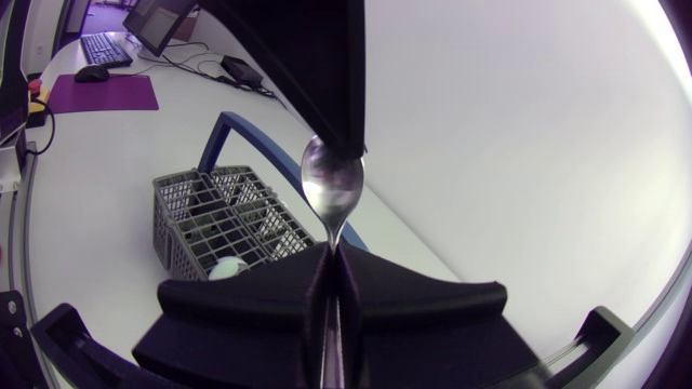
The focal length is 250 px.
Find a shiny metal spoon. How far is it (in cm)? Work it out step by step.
Pixel: (332, 176)
Edge pixels: (302, 183), (353, 207)
Apparent span = sqrt((353 - 302)^2 + (207 - 183)^2) = 56 px
Real span ≈ 2.5 cm
Depth = focal length * real span / apparent span = 250 * 2.5 / 56 = 11.2 cm
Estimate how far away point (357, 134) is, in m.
0.105
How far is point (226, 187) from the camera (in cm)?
28.1
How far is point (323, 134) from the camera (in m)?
0.105
